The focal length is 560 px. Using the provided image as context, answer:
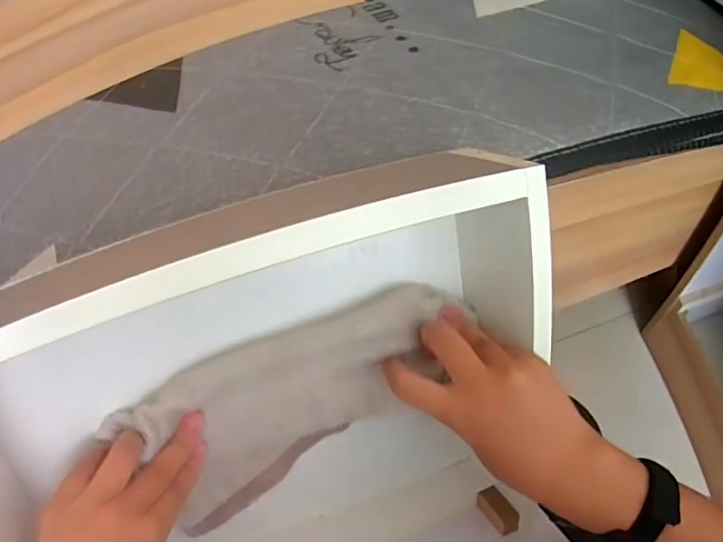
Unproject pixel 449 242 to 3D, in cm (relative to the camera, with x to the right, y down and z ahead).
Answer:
(6.3, -2.2, 39.8)

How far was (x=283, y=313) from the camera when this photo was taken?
1.147 ft

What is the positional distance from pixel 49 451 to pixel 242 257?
0.196 meters

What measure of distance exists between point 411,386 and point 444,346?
0.102 feet

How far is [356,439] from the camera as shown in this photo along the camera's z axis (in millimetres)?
434

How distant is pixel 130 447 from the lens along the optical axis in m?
0.293

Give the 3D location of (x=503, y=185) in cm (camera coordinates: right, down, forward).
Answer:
(7.8, -4.9, 29.8)

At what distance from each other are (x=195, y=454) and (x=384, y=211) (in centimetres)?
19.5

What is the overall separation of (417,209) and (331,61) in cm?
24.7

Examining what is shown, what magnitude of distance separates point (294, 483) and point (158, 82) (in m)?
0.370

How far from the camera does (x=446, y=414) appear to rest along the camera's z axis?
1.049ft

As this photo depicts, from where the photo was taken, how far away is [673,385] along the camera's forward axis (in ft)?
2.340

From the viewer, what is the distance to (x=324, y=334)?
0.338 metres

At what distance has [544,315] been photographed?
0.336 m

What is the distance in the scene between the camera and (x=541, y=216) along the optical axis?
1.033 ft

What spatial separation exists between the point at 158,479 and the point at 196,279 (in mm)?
142

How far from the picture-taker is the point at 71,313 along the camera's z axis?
21.5cm

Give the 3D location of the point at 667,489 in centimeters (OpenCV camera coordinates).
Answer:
(19.5, 11.2, 28.8)
